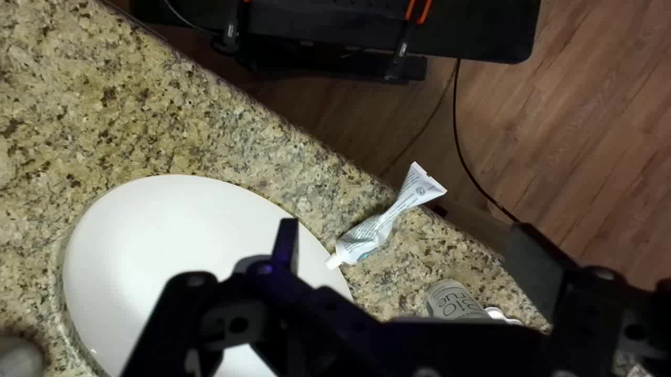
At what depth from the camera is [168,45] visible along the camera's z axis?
1.551 feet

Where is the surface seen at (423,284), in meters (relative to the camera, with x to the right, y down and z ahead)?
(0.117, 0.125, 0.508)

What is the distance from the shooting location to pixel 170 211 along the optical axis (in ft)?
1.646

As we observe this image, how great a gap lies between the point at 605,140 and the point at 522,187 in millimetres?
293

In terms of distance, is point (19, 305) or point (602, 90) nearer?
point (19, 305)

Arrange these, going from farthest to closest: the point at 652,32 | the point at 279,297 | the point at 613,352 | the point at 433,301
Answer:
the point at 652,32 → the point at 433,301 → the point at 279,297 → the point at 613,352

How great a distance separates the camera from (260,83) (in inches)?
48.07

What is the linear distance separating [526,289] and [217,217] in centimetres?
42.0

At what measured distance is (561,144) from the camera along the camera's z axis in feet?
4.032

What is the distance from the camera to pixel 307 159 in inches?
19.18

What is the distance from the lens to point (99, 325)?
534 millimetres

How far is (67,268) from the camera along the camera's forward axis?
520 millimetres

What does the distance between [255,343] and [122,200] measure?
46.2cm

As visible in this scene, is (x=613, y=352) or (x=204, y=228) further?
(x=204, y=228)

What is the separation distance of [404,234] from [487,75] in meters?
0.910

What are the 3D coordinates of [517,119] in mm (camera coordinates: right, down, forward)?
(579, -225, 1223)

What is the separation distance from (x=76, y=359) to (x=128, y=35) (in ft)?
1.445

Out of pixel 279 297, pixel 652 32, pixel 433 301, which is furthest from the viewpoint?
pixel 652 32

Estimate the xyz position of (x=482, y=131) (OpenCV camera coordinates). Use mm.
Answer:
(472, -190, 1231)

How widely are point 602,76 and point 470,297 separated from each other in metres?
1.097

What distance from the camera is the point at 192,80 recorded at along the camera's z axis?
18.74 inches

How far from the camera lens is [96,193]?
0.500 metres
